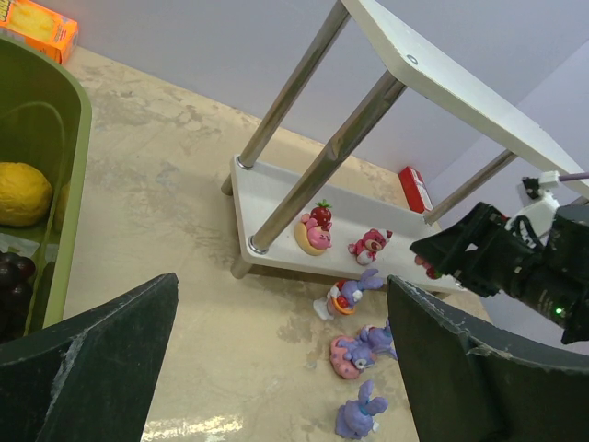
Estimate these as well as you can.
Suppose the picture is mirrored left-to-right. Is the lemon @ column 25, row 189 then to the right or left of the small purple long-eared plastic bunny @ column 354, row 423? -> right
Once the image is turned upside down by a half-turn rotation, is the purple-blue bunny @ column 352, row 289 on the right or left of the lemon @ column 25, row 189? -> left
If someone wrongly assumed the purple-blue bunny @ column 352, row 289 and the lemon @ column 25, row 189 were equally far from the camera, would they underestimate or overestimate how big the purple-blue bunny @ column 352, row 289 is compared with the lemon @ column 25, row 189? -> underestimate
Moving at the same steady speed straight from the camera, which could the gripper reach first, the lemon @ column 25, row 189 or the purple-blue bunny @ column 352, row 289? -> the lemon
